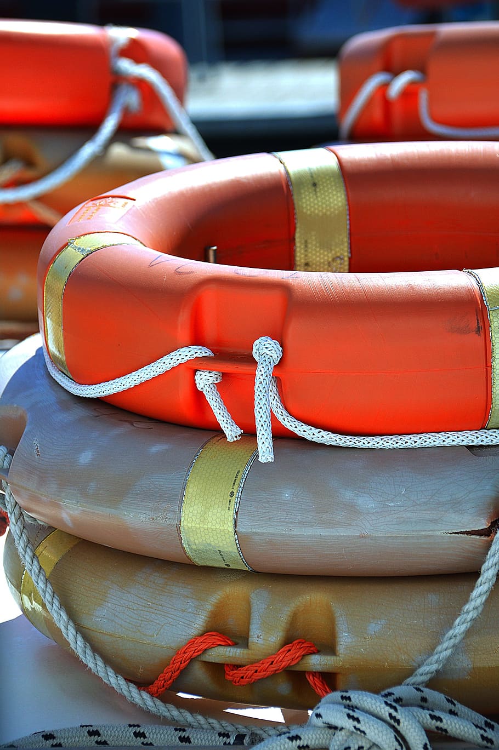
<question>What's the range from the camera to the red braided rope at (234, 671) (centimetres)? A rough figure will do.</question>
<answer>Looks like 154 cm.</answer>
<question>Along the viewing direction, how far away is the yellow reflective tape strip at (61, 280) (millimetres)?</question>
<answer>Close to 1676 mm.</answer>
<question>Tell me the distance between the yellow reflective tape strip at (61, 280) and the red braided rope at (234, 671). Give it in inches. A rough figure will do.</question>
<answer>That's roughly 19 in.</answer>
